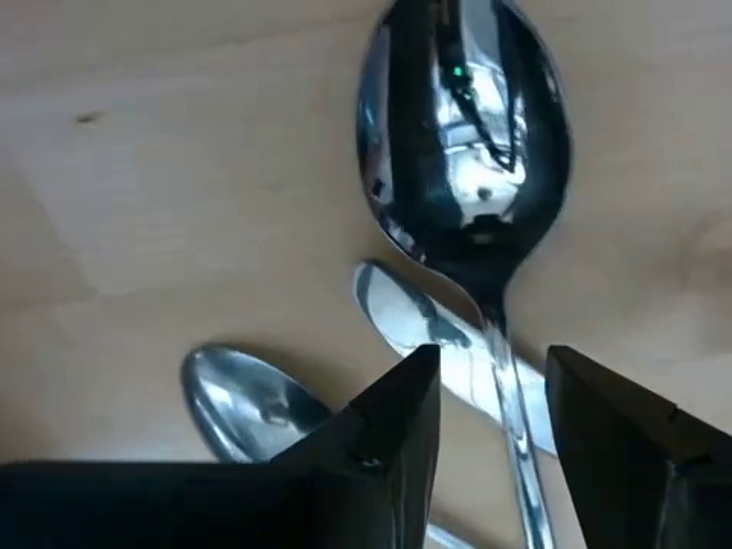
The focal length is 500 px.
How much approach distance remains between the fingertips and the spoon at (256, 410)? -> About 1.5 cm.
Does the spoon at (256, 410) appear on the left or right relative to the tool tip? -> Left.
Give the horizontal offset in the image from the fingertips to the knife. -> Left by 1.5 cm.
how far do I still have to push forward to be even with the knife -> About 1.4 cm.
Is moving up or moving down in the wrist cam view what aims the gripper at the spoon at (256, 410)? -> Down.
